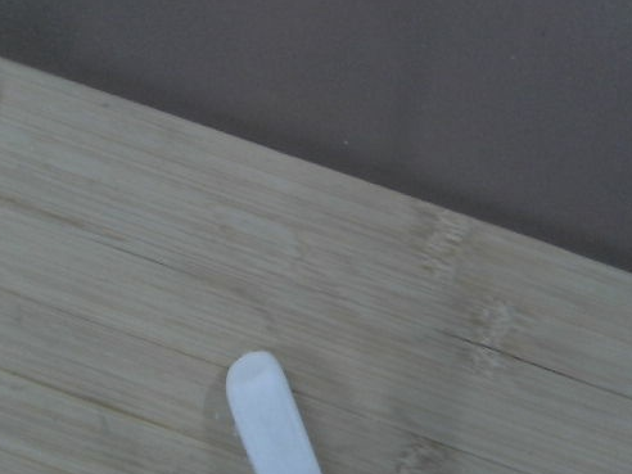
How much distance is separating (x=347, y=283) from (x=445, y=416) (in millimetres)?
48

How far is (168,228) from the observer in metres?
0.173

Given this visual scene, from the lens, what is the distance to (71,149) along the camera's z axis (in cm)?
17.3

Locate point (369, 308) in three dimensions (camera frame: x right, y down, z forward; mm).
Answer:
(15, 21, 173)

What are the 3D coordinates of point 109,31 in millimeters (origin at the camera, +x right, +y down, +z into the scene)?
(-64, -63, 187)

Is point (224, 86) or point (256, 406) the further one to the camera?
point (224, 86)

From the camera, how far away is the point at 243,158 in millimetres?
174

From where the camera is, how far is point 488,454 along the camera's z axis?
172mm

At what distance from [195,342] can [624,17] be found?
161mm

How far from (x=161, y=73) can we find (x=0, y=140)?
0.051 metres

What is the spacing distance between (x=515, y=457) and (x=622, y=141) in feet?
0.328

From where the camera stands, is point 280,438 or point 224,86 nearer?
point 280,438

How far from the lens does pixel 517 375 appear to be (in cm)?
17.3

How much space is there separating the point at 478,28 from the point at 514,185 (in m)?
0.049

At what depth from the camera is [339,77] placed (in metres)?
0.186

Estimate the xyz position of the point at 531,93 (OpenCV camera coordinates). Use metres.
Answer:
(0.065, -0.044, 0.184)

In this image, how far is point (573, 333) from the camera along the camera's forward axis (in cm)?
17.3

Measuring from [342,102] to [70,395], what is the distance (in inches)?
4.70

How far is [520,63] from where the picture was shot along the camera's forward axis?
18.5 cm

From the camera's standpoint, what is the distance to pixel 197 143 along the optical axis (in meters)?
0.174
